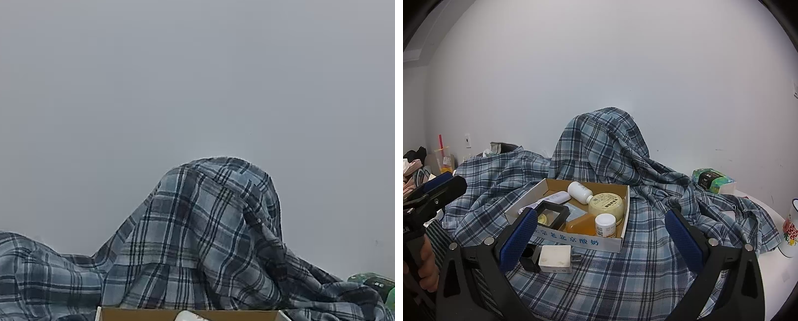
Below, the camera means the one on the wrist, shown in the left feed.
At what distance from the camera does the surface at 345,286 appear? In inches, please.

around 17.7 inches

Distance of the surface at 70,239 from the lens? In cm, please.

around 53.0 centimetres

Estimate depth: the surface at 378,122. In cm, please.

around 65.4 centimetres

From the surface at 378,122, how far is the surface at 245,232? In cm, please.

around 44.1 centimetres

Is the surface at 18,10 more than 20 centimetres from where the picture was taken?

yes

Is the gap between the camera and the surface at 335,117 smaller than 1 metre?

yes

